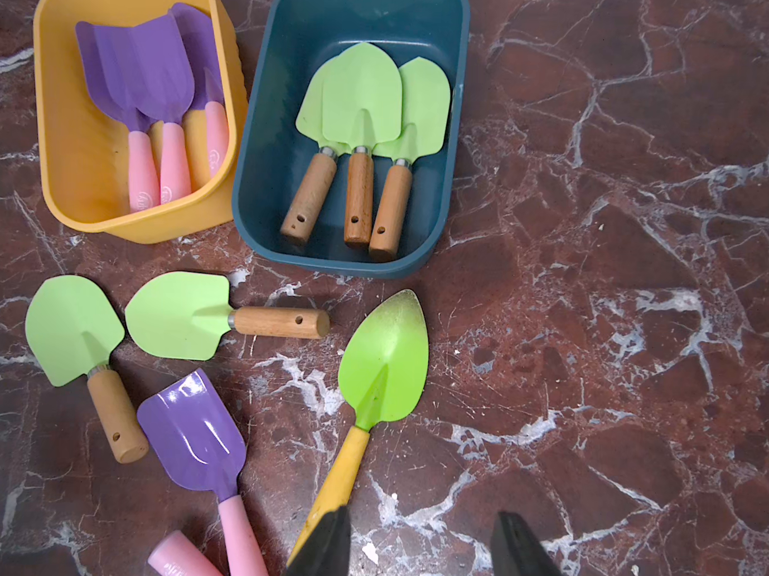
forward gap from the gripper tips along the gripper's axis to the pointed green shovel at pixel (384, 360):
21 cm
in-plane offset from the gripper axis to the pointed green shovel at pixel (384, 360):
3 cm to the left; 9 cm down
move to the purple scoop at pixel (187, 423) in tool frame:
19 cm to the left; 13 cm down; 18 cm forward
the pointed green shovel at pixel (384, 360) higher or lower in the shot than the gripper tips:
higher
